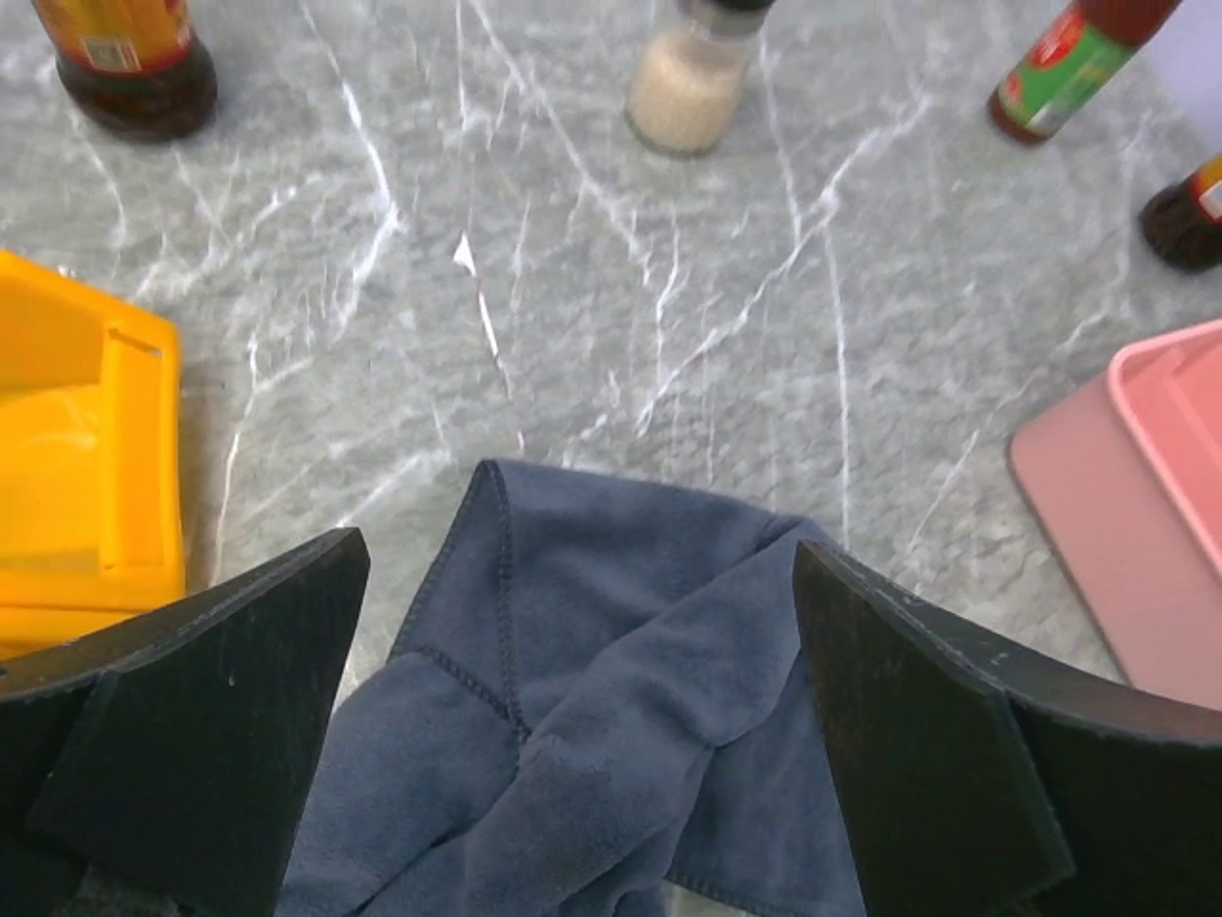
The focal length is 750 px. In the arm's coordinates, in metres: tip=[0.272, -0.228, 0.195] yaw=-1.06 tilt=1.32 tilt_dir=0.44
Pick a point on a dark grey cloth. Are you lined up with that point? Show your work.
Dark grey cloth: pixel (583, 726)
Where the gripper would land if lowered straight down: (482, 680)
Gap right in the picture ≈ 0.031 m
Gap up in the picture ≈ -0.021 m
Picture right, in the arm's axes = (cos(yaw), sin(yaw)) = (cos(-1.06), sin(-1.06)) = (0.489, -0.872)
Picture up, in the arm's axes = (-sin(yaw), cos(yaw)) = (0.872, 0.489)
Move = gap right × picture right + gap up × picture up = 0.031 × (0.489, -0.872) + (-0.021) × (0.872, 0.489) = (-0.003, -0.037) m
Target = tip + move = (0.272, -0.228) + (-0.003, -0.037) = (0.269, -0.265) m
Length of the move = √((-0.003)² + (-0.037)²) = 0.037 m
Lined up (within 0.02 m)? 0.037 ≥ 0.02, so no
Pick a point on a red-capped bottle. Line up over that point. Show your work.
Red-capped bottle: pixel (138, 71)
Where the gripper would land if lowered straight down: (482, 680)
Gap right in the picture ≈ -0.179 m
Gap up in the picture ≈ 0.246 m
Picture right, in the arm's axes = (cos(yaw), sin(yaw)) = (cos(-1.06), sin(-1.06)) = (0.489, -0.872)
Picture up, in the arm's axes = (-sin(yaw), cos(yaw)) = (0.872, 0.489)
Move = gap right × picture right + gap up × picture up = -0.179 × (0.489, -0.872) + 0.246 × (0.872, 0.489) = (0.127, 0.276) m
Target = tip + move = (0.272, -0.228) + (0.127, 0.276) = (0.399, 0.048) m
Length of the move = √(0.127² + 0.276²) = 0.304 m
Lined up already (within 0.02 m)? 0.304 ≥ 0.02, so no
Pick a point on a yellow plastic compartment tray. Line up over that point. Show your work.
Yellow plastic compartment tray: pixel (90, 363)
Where the gripper would land if lowered straight down: (482, 680)
Gap right in the picture ≈ -0.169 m
Gap up in the picture ≈ 0.112 m
Picture right, in the arm's axes = (cos(yaw), sin(yaw)) = (cos(-1.06), sin(-1.06)) = (0.489, -0.872)
Picture up, in the arm's axes = (-sin(yaw), cos(yaw)) = (0.872, 0.489)
Move = gap right × picture right + gap up × picture up = -0.169 × (0.489, -0.872) + 0.112 × (0.872, 0.489) = (0.015, 0.202) m
Target = tip + move = (0.272, -0.228) + (0.015, 0.202) = (0.287, -0.026) m
Length of the move = √(0.015² + 0.202²) = 0.203 m
Lined up already (within 0.02 m)? 0.203 ≥ 0.02, so no
